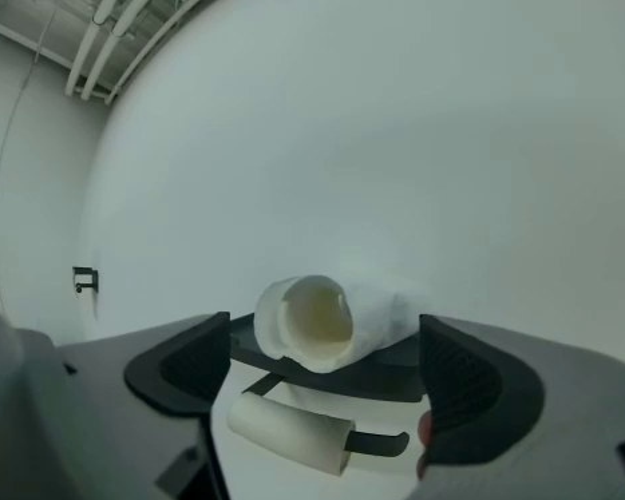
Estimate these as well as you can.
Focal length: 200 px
How far does point 308,102 lie from the point of view of this shot in cm? Leave out the unit. Answer: 23.6
How far does point 225,153 lie from the point of view of this shot in cm? Leave out the unit. Answer: 29.9
How far does point 467,207 lie from the point of view of this shot in cm? Leave out the unit. Answer: 15.9
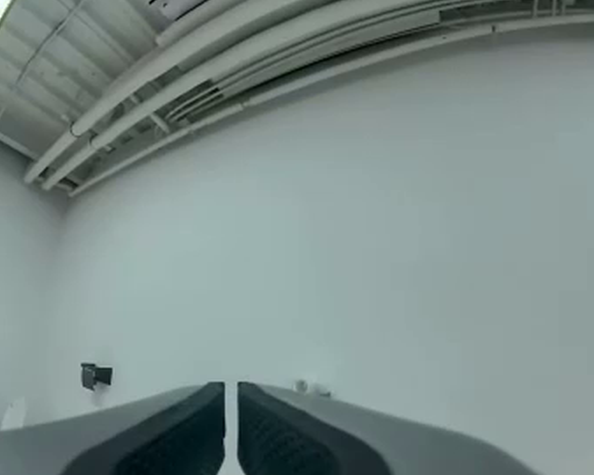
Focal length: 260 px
How far does point 69,139 lie from the point of view of this shot in cm? Leave out the unit. Answer: 131.4
How far does point 276,190 lie from the point of view of this shot in cm? Leave out the unit. Answer: 116.7
How far does point 79,97 lie from the point of view of this shot in cm? Leave out the unit. Answer: 141.8
